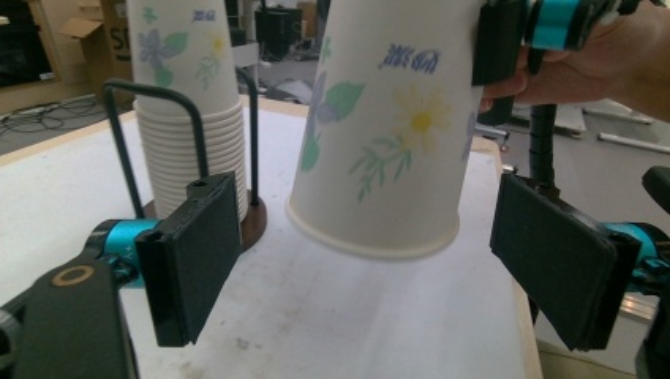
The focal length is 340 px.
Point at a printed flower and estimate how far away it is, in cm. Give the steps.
Pixel: (422, 119)
Endpoints: (421, 95), (421, 149)
Span in pixels = 149 − 95 = 54 px
True span ≈ 1.5 cm
Depth = focal length × true span ÷ span in pixels = 340 × 1.5 ÷ 54 = 9.4 cm
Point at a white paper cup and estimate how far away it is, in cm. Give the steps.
Pixel: (373, 202)
Endpoints: (310, 109), (470, 135)
Span in pixels = √((470 − 310)² + (135 − 109)²) = 162 px
True span ≈ 5.1 cm
Depth = focal length × true span ÷ span in pixels = 340 × 5.1 ÷ 162 = 10.7 cm
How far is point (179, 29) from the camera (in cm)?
19.9
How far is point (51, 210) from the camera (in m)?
0.30
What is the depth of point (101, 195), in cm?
33.0
